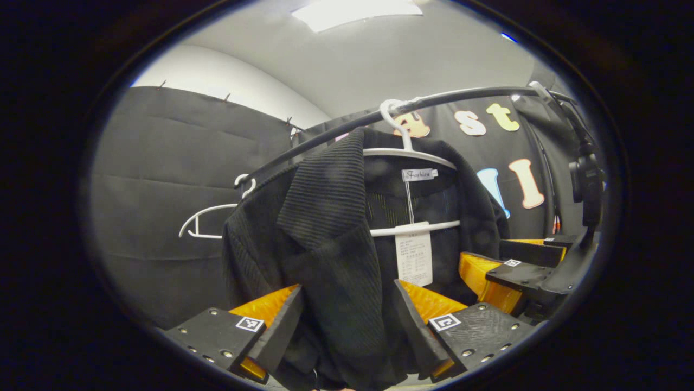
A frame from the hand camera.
[INFO] further back: the dark rail near [336, 131] or the black ribbed jacket near [331, 228]: the dark rail
[INFO] the spot at [351, 258] depth estimate: 122 mm
[INFO] dist the dark rail near [336, 131] to the black ribbed jacket near [331, 228]: 209 mm
[INFO] distant one of the spot at [256, 224], the spot at [397, 153]: the spot at [397, 153]
[INFO] nearest pick (the spot at [430, 121], the spot at [386, 151]): the spot at [386, 151]
